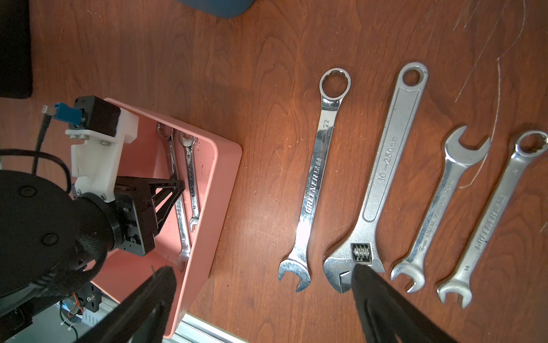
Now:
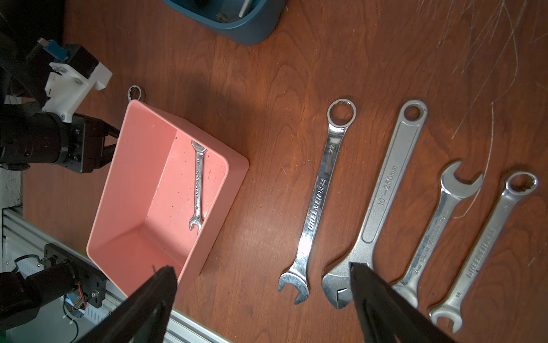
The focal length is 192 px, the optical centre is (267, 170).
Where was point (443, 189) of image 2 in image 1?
[447, 158]
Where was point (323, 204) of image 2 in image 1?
[320, 185]
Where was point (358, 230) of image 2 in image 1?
[359, 209]
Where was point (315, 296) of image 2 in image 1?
[317, 282]
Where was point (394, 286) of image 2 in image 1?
[399, 265]
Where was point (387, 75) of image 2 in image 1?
[382, 38]
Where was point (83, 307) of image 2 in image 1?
[80, 312]
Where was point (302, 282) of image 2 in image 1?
[303, 269]
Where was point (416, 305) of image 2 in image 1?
[423, 283]
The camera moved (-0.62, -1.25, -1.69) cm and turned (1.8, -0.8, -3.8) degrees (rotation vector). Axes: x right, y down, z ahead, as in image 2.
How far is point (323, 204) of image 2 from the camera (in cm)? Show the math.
Match in image 1: (320, 185)
Lens distortion: small
Corrected for the turn = (320, 185) rotated by (-1.8, 0.8, 3.8) degrees = (322, 195)
Shift in y = 195 - 204 = -9 px, too small to triangulate
Depth ≈ 24.3 cm
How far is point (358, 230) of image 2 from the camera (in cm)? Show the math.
Match in image 1: (359, 209)
Lens distortion: small
Corrected for the turn = (359, 209) rotated by (-1.8, 0.8, 3.8) degrees = (360, 222)
Shift in y = 222 - 230 = -8 px, too small to triangulate
Depth ≈ 23.6 cm
